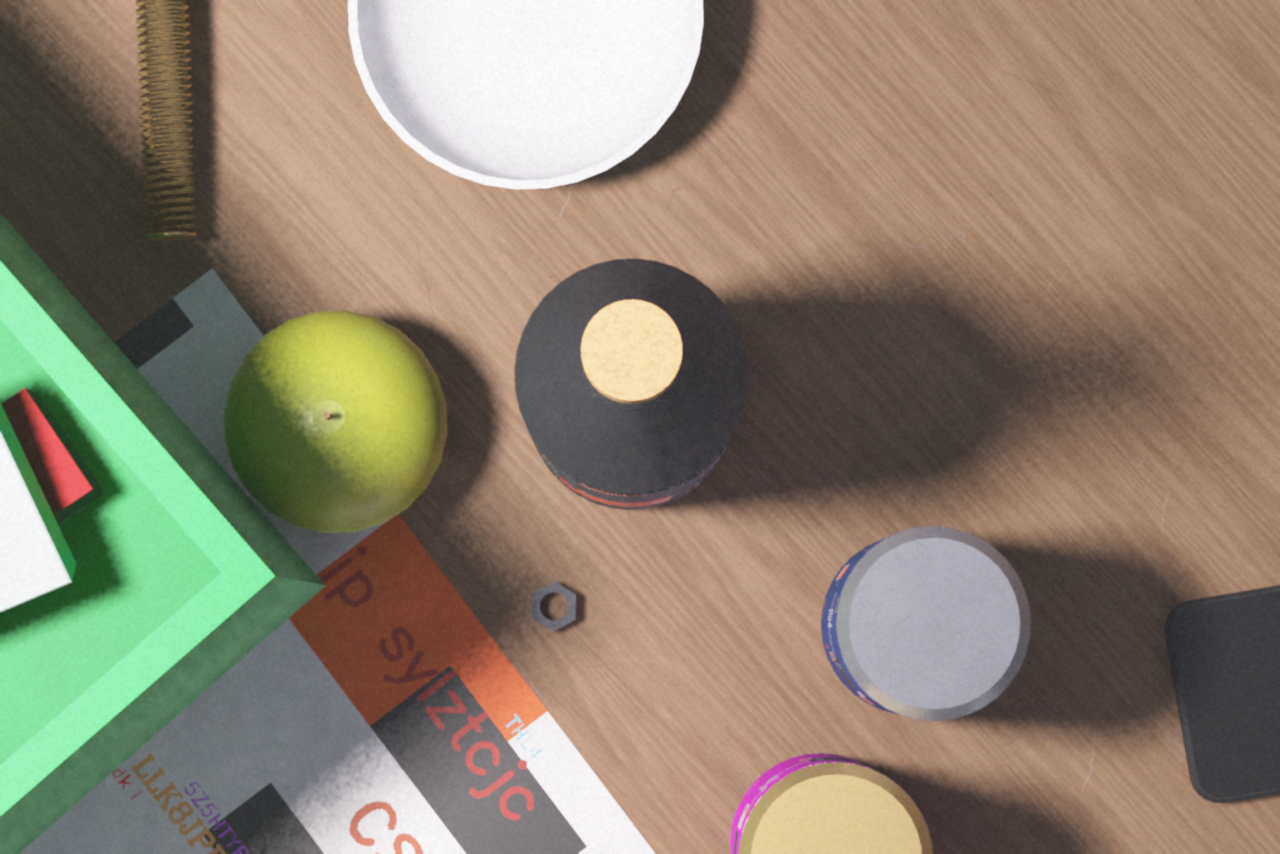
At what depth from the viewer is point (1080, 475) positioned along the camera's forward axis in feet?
5.02

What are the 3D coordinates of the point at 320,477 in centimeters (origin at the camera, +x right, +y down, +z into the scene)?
(-11.2, 1.8, 145.8)

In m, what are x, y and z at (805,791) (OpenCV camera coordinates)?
(0.056, 0.123, 1.401)

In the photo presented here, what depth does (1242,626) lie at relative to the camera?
151.8 cm

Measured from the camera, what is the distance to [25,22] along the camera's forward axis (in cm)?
153.6

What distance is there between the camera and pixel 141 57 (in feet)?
4.95

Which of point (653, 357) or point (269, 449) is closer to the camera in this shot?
point (653, 357)

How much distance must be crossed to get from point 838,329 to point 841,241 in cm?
3.3

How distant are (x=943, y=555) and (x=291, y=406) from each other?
0.24 metres

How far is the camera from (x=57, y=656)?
1.52 meters

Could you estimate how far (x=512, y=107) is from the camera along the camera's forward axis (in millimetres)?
1531

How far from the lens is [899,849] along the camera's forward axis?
140.0cm

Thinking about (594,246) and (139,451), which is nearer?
(139,451)

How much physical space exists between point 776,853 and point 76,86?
395 mm

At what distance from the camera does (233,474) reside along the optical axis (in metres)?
1.53

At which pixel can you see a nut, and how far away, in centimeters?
(542, 594), 151.7 centimeters

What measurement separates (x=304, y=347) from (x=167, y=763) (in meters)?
0.17

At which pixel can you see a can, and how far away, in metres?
(926, 623), 1.404 metres

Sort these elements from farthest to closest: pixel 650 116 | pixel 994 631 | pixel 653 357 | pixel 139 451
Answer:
pixel 650 116 > pixel 994 631 > pixel 139 451 > pixel 653 357
